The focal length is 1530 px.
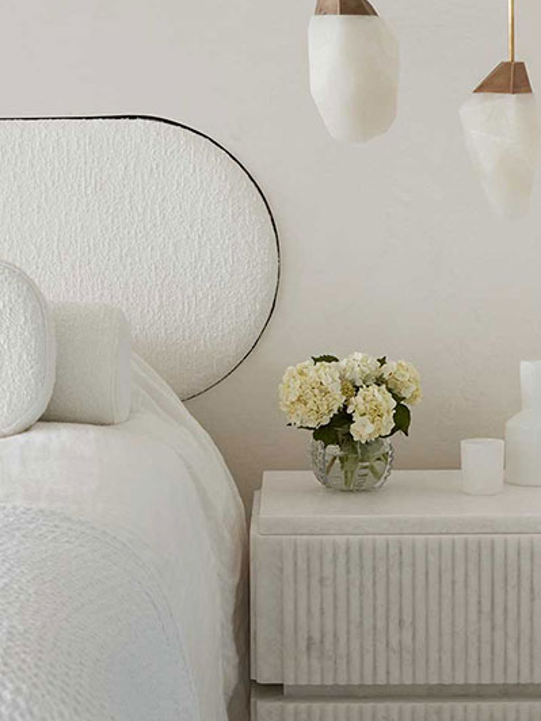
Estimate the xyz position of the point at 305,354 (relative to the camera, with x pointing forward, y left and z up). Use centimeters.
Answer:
(269, -6, 1)

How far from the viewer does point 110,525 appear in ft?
5.43

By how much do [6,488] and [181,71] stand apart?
3.51 ft

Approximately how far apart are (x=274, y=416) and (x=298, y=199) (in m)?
0.38

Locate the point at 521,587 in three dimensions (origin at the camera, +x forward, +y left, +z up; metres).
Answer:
(2.26, -0.37, -0.33)

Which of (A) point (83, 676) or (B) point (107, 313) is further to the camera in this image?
(B) point (107, 313)

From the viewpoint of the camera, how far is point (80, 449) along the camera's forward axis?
2.05 m

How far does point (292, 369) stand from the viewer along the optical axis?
7.82 feet

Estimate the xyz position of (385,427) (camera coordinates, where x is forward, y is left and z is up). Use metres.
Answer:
(2.35, -0.18, -0.10)

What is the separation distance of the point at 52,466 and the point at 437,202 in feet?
3.23

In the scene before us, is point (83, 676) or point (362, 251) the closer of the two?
point (83, 676)

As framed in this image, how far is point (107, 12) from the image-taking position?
264 centimetres

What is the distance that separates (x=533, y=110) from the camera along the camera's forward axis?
2.18m

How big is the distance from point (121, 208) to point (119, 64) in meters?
0.25

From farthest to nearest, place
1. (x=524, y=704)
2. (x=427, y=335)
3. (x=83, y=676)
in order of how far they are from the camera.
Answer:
1. (x=427, y=335)
2. (x=524, y=704)
3. (x=83, y=676)

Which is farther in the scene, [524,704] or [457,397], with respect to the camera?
[457,397]

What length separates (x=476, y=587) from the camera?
226 cm

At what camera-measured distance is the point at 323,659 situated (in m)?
2.28

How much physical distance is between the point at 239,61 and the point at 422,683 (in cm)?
109

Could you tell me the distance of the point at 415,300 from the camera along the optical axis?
2.67m

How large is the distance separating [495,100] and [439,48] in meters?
0.50

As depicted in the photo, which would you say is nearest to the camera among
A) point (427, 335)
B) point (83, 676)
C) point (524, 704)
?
point (83, 676)

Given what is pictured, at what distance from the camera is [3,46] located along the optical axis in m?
2.66
